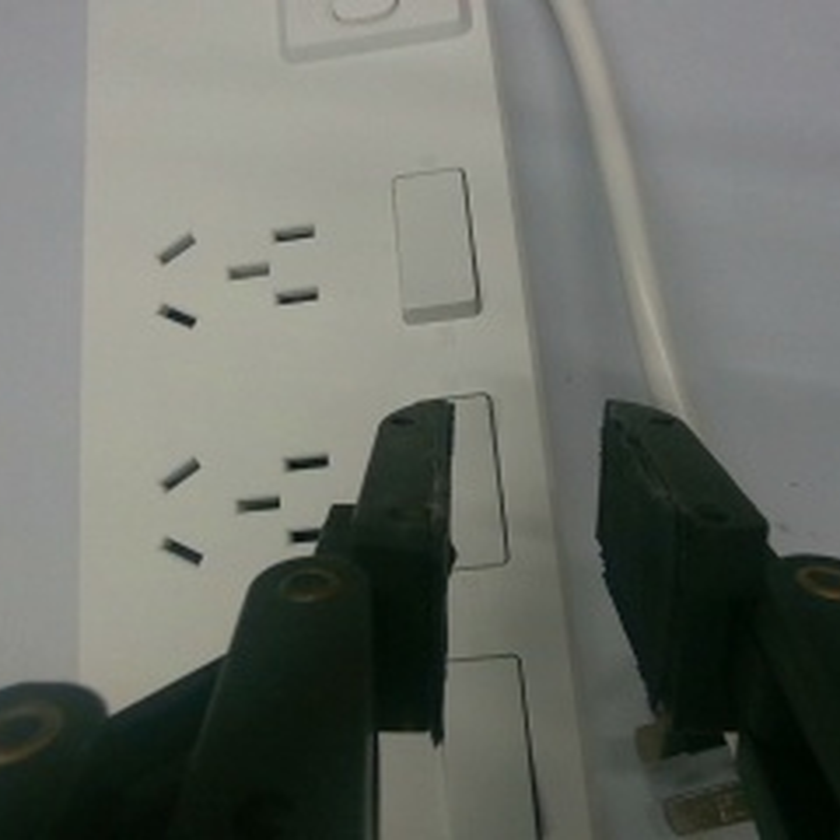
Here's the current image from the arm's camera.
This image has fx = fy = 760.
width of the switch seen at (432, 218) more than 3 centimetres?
no

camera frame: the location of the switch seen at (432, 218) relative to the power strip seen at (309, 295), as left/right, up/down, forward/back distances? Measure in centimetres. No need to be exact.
2 centimetres to the right, then 1 centimetre up, then 0 centimetres back

